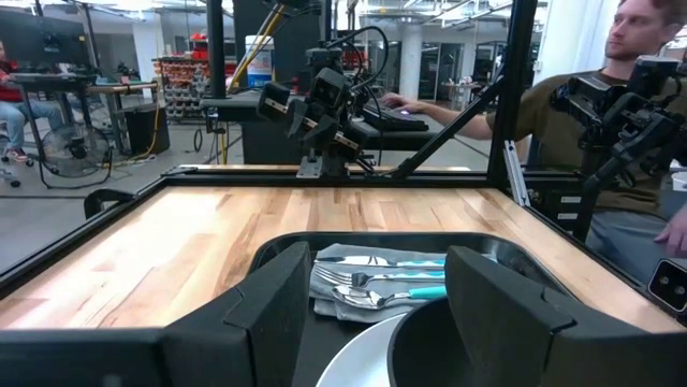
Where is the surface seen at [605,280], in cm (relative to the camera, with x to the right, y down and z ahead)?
(35.0, 11.2, 46.3)

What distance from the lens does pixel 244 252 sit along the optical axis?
0.52 meters

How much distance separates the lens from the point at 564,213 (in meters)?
0.85

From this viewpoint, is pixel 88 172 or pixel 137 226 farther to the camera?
pixel 88 172

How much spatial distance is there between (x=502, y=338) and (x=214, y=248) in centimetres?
51.4

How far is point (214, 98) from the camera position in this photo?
1204mm

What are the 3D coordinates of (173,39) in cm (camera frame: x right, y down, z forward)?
(-256.1, -233.2, 509.3)

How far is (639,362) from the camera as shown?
1.72 inches

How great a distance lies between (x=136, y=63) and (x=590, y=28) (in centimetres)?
565.2

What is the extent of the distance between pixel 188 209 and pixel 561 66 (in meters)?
4.01

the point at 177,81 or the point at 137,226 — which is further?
the point at 177,81

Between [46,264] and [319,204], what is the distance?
1.407 ft

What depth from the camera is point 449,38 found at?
15.205 feet

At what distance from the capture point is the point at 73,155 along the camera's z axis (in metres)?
3.46

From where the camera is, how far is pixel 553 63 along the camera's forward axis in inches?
139.08

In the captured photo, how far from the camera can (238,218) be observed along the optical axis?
0.63 m

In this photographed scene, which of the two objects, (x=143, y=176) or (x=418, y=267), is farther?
(x=143, y=176)
